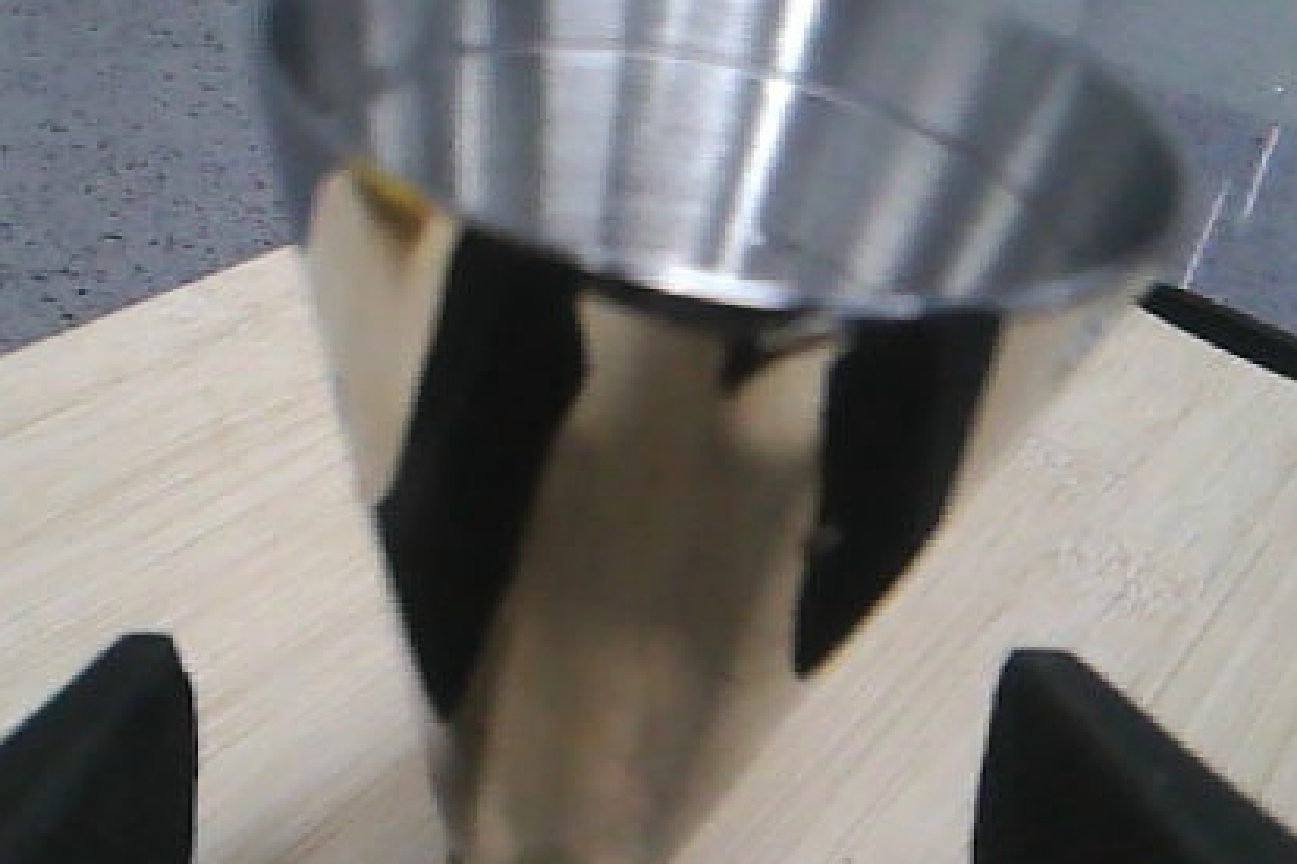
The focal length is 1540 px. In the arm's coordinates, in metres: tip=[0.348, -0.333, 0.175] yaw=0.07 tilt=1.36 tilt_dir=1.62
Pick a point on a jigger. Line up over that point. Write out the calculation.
Jigger: pixel (714, 237)
Spot straight below the gripper: (596, 748)
Gap right in the image ≈ 0.001 m
Gap up in the image ≈ 0.007 m
Image right, in the arm's axes = (cos(yaw), sin(yaw)) = (cos(0.07), sin(0.07)) = (0.998, 0.070)
Image up, in the arm's axes = (-sin(yaw), cos(yaw)) = (-0.070, 0.998)
Move = gap right · image right + gap up · image up = 0.001 · (0.998, 0.070) + 0.007 · (-0.070, 0.998) = (0.001, 0.007) m
Target = tip + move = (0.348, -0.333) + (0.001, 0.007) = (0.349, -0.326) m
Distance to move = √(0.001² + 0.007²) = 0.007 m
Lined up before the move (within 0.02 m)? 0.007 < 0.02, so yes
